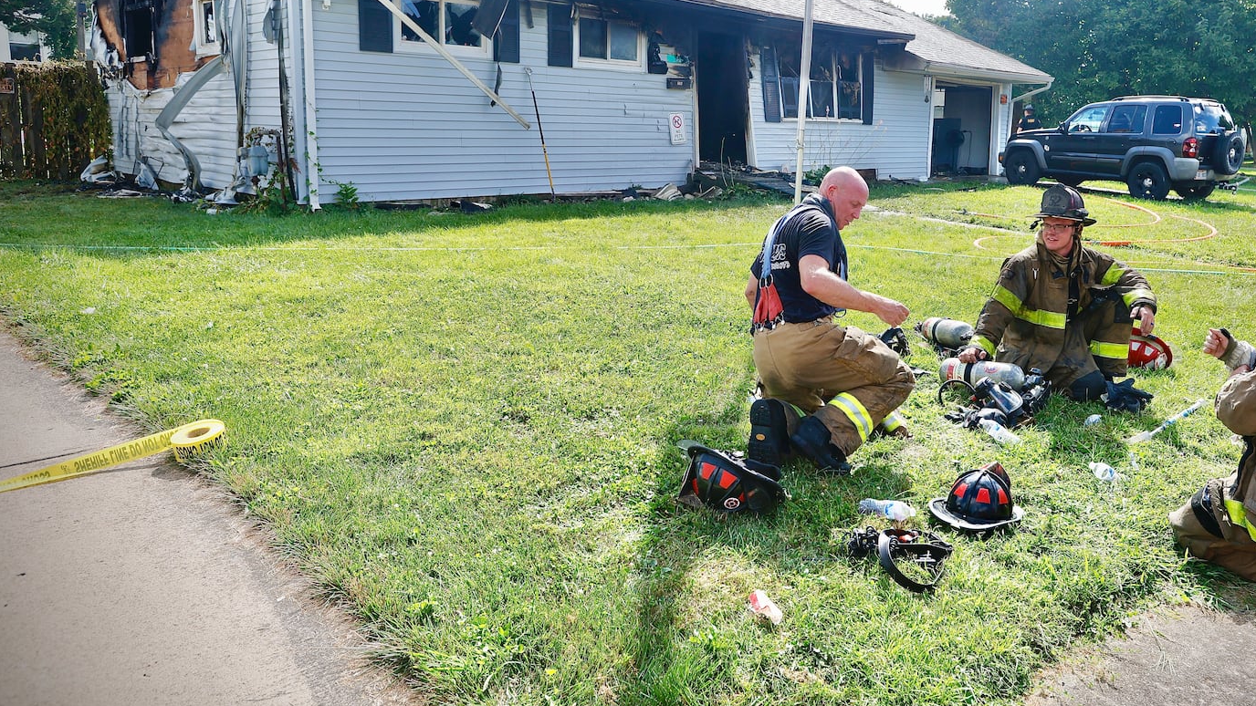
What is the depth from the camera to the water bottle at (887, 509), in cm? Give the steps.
Opposite edges: (859, 501), (914, 516)
Real span across the line of sight ≈ 24.9 cm
Apparent span = sqrt((914 - 859)^2 + (516 - 501)^2) = 57 px
Focal length ≈ 790 px
Depth = focal length * real span / apparent span = 790 * 24.9 / 57 = 345.1 cm
